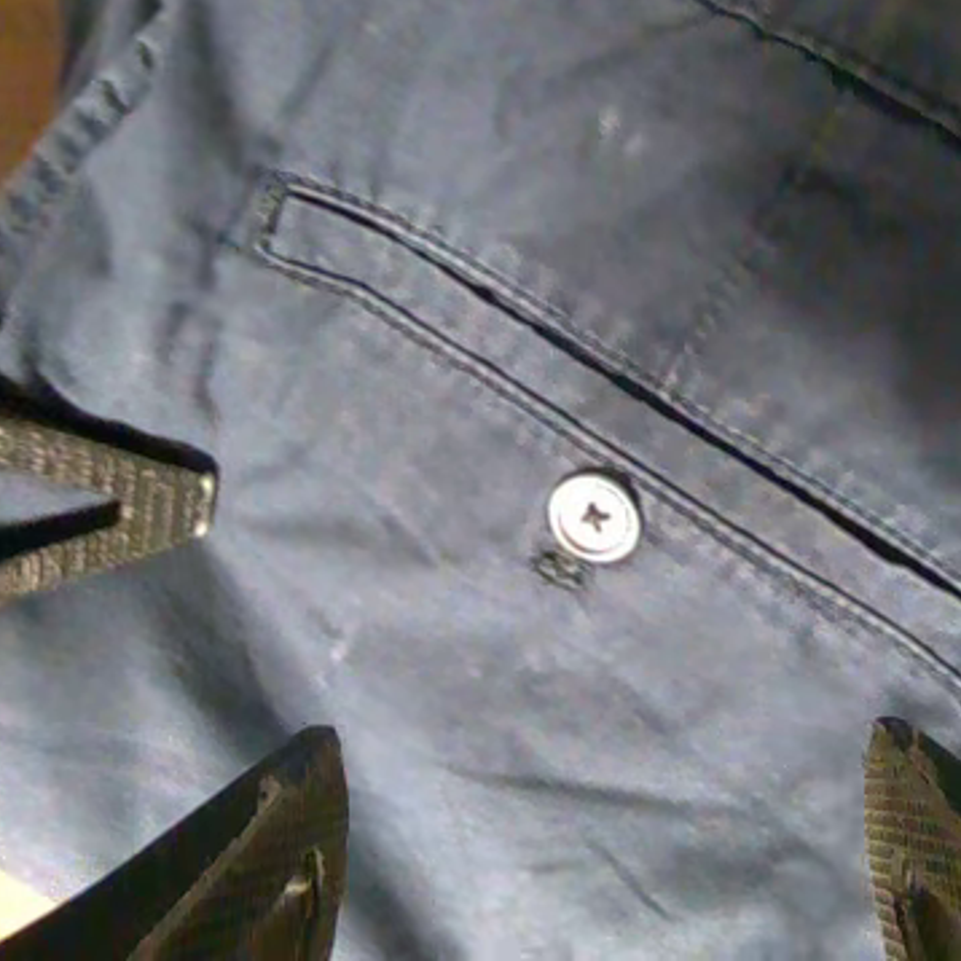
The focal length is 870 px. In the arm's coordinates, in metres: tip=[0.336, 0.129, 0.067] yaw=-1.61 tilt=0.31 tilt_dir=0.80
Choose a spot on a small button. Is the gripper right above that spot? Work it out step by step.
Small button: pixel (594, 514)
Spot straight below the gripper: (686, 583)
Offset right in the picture ~ -0.017 m
Offset up in the picture ~ 0.012 m
Picture right, in the arm's axes = (cos(yaw), sin(yaw)) = (cos(-1.61), sin(-1.61)) = (-0.039, -0.999)
Picture up, in the arm's axes = (-sin(yaw), cos(yaw)) = (0.999, -0.039)
Move = offset right * picture right + offset up * picture up = -0.017 * (-0.039, -0.999) + 0.012 * (0.999, -0.039) = (0.013, 0.017) m
Target = tip + move = (0.336, 0.129) + (0.013, 0.017) = (0.349, 0.146) m
Distance to move = sqrt(0.013**2 + 0.017**2) = 0.021 m
Lined up (within 0.02 m)? 0.021 >= 0.02, so no
